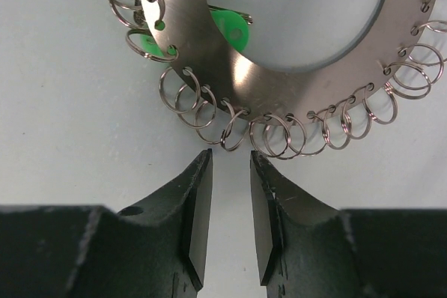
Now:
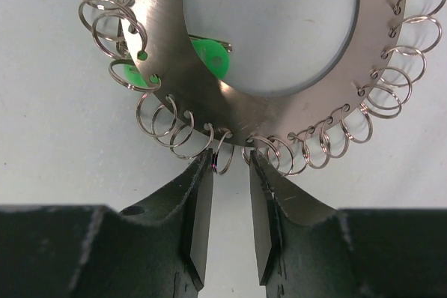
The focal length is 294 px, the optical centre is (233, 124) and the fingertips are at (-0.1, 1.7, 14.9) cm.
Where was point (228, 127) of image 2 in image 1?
[246, 102]
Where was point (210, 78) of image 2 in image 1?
[228, 51]
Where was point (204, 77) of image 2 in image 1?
[222, 50]
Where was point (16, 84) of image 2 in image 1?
[34, 53]
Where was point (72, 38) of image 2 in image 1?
[89, 6]
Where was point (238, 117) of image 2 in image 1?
[256, 93]
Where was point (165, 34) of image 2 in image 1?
[183, 3]
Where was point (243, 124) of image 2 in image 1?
[261, 100]
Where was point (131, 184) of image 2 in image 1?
[146, 158]
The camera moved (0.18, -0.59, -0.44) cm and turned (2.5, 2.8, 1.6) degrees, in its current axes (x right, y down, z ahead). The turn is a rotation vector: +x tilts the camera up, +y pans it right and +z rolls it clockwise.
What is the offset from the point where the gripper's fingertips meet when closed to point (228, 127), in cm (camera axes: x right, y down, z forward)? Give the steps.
Match in image 1: (246, 102)
Lens distortion: small
With the camera's turn undone = (246, 102) rotated by (-2.5, -2.8, -1.6) degrees = (231, 115)
Shift in y = 115 - 127 = -12 px
Pixels from centre = 115 - 124 = -9 px
Depth = (focal length · move down - pixels from centre · move ahead) / shift = (294 · (-0.59) - (-9) · (-0.44)) / (-12) = (-173.46 - 3.96) / (-12) = -177.42 / (-12) = 14.8 cm
Right of the camera = (x - centre x) · depth / focal length = (228 - 233) · 14.8 / 294 = -0.3 cm
Down from the camera = (y - centre y) · depth / focal length = (127 - 124) · 14.8 / 294 = 0.2 cm
From the fingertips = (right, down, depth) - fingertips = (-0.3, 0.2, 14.8) - (-0.1, 1.7, 14.9) = (-0.2, -1.5, -0.1) cm
Between the fingers? maybe
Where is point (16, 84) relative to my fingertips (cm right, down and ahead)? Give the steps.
Match in image 1: (34, 53)
Lens distortion: small
With the camera's turn undone = (34, 53) rotated by (-2.5, -2.8, -1.6) degrees = (13, 70)
Shift in y = 70 - 84 = -14 px
Pixels from centre = 70 - 124 = -54 px
Depth = (focal length · move down - pixels from centre · move ahead) / shift = (294 · (-0.59) - (-54) · (-0.44)) / (-14) = (-173.46 - 23.76) / (-14) = -197.22 / (-14) = 14.1 cm
Right of the camera = (x - centre x) · depth / focal length = (16 - 233) · 14.1 / 294 = -10.4 cm
Down from the camera = (y - centre y) · depth / focal length = (84 - 124) · 14.1 / 294 = -1.9 cm
From the fingertips = (right, down, depth) - fingertips = (-10.4, -1.9, 14.1) - (-0.1, 1.7, 14.9) = (-10.3, -3.6, -0.8) cm
Between the fingers? no
